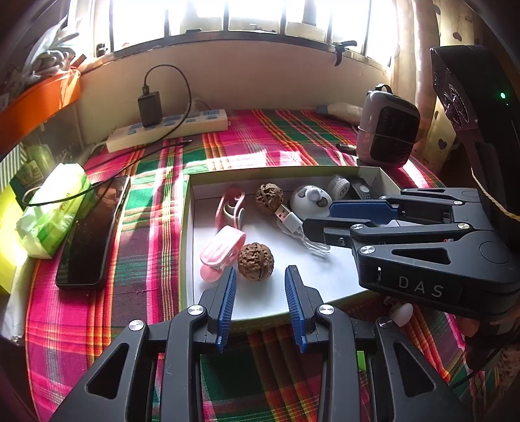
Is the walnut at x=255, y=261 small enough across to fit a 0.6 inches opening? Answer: no
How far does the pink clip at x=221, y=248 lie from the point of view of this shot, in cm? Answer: The camera is separated from the pink clip at x=221, y=248 by 14.3 centimetres.
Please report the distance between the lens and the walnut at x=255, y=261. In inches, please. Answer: The camera sees the walnut at x=255, y=261 at a depth of 5.5 inches.
